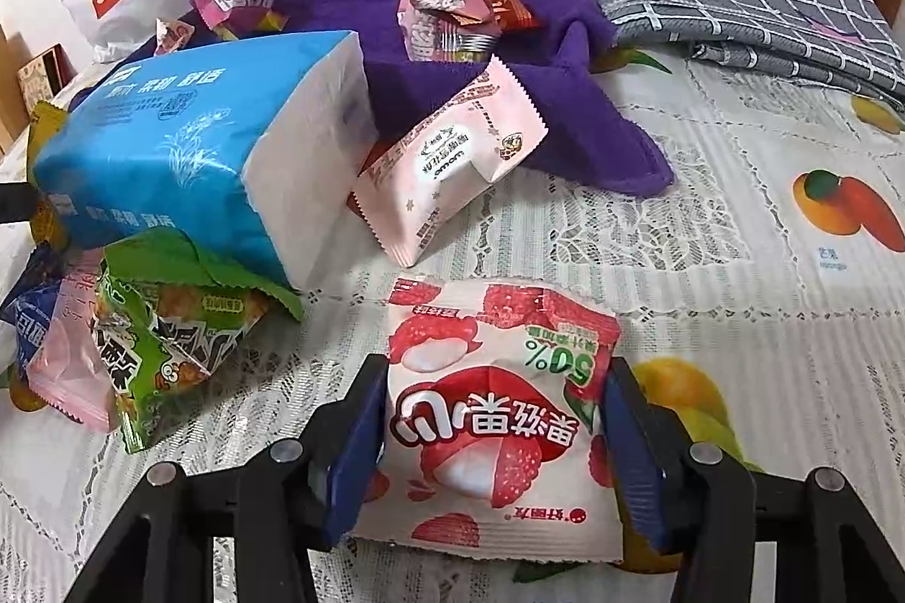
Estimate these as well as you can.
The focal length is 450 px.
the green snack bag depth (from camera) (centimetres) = 8.9
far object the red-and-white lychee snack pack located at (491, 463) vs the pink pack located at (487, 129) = pink pack
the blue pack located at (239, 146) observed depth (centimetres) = 10.7
